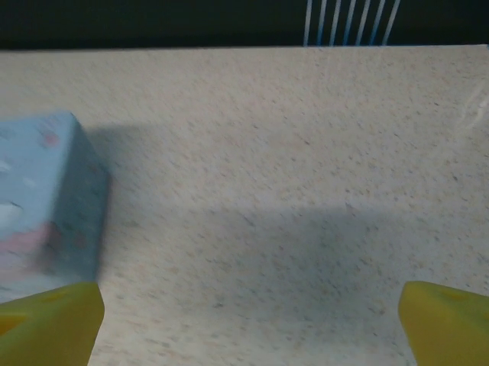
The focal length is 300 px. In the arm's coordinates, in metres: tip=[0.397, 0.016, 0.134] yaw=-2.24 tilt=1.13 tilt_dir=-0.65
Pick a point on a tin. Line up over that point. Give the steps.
Tin: pixel (42, 198)
Spot straight below the gripper: (257, 360)
Offset right in the image ≈ -0.130 m
Offset up in the image ≈ 0.078 m
Image right, in the arm's axes = (cos(yaw), sin(yaw)) = (cos(-2.24), sin(-2.24)) = (-0.620, -0.784)
Image up, in the arm's axes = (-sin(yaw), cos(yaw)) = (0.784, -0.620)
Move = offset right · image right + offset up · image up = -0.130 · (-0.620, -0.784) + 0.078 · (0.784, -0.620) = (0.142, 0.054) m
New position = tip + move = (0.397, 0.016) + (0.142, 0.054) = (0.539, 0.070) m
Length of the move = √(0.142² + 0.054²) = 0.152 m
Lined up already (within 0.02 m)? 0.152 ≥ 0.02, so no
